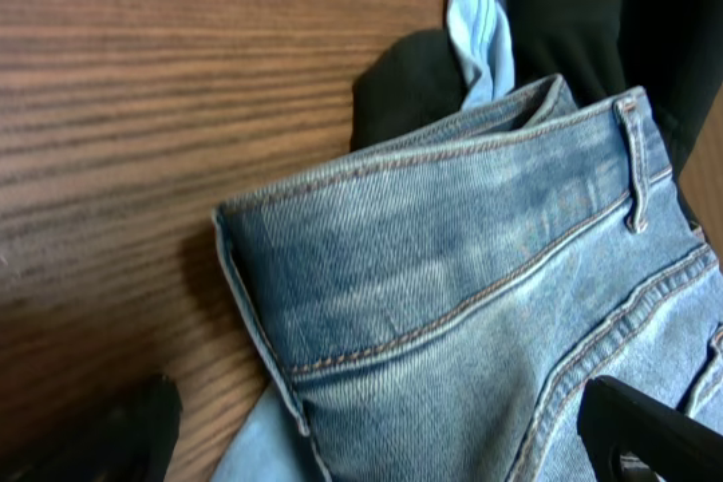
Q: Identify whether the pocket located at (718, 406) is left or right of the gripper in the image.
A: Right.
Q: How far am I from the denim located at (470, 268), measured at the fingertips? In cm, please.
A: 3.6 cm.
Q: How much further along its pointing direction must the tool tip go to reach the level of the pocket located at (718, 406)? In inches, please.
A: 1.9 in.
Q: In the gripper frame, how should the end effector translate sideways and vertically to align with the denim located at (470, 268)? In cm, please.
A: 2.1 cm right and 2.3 cm up.
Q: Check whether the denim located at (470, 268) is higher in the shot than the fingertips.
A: Yes.
